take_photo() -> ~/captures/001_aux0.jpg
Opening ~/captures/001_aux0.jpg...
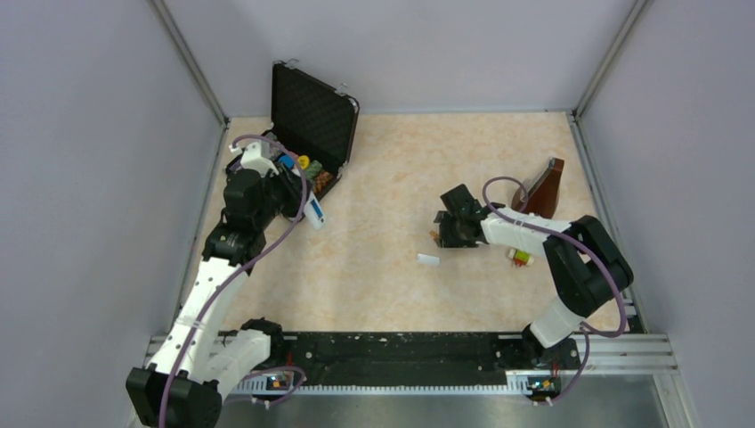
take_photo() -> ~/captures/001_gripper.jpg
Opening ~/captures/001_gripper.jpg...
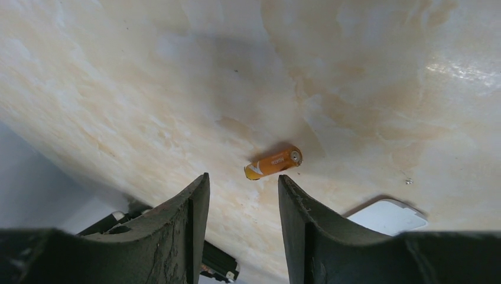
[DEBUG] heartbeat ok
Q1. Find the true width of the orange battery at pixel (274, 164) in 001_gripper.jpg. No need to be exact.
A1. 1 centimeter.

